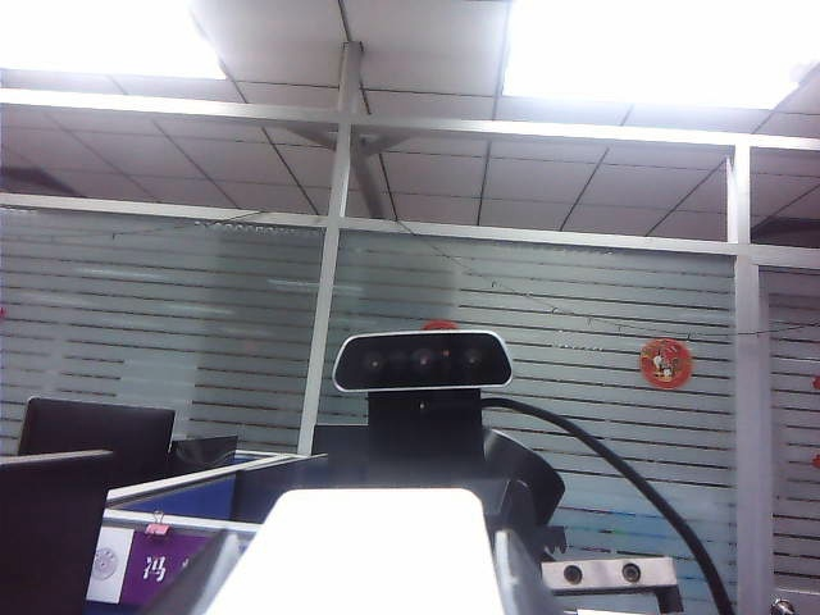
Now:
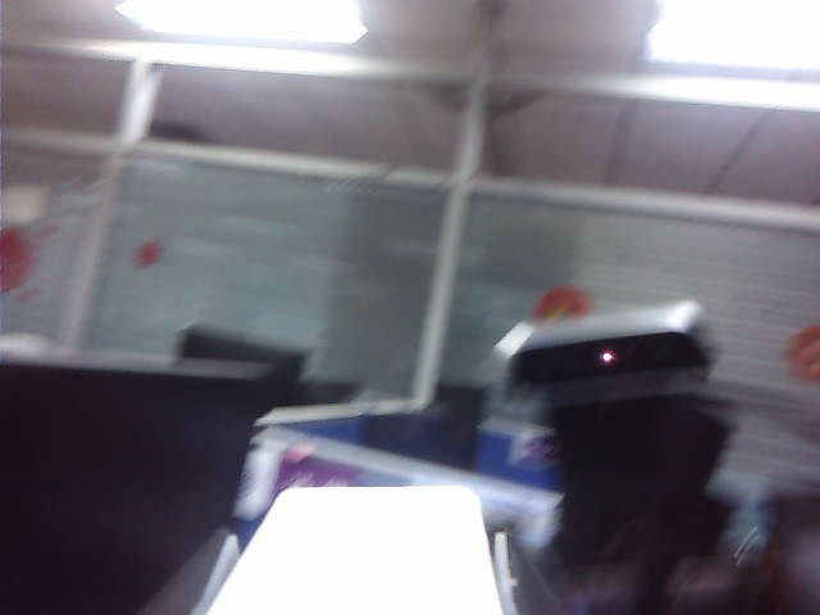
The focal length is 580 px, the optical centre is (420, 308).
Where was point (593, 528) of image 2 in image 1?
hidden
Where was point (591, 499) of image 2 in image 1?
hidden
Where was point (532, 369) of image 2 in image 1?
moved
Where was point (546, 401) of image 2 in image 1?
moved
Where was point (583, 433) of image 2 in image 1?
moved
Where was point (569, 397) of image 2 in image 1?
moved
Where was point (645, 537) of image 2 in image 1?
hidden
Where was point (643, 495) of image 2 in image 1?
hidden
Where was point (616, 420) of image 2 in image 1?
moved
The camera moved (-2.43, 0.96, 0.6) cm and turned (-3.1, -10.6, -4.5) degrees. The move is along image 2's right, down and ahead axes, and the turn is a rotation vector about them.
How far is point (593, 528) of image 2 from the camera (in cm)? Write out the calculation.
Match in image 1: hidden, so can't triangulate
Depth by eye ≈ 21.6 cm
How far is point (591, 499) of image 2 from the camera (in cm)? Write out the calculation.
Match in image 1: hidden, so can't triangulate
Depth by eye ≈ 22.0 cm
